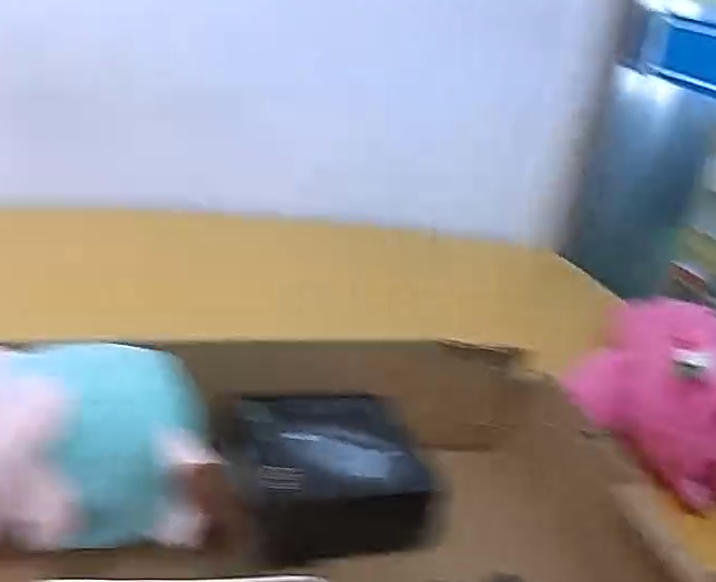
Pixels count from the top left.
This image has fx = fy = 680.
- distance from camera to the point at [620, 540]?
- 0.365 m from the camera.
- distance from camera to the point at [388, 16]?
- 0.870 m from the camera.
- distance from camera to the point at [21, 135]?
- 0.763 m from the camera.
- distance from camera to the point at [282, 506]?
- 0.323 m from the camera.
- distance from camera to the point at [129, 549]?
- 0.320 m from the camera.
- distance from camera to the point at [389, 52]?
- 0.893 m from the camera.
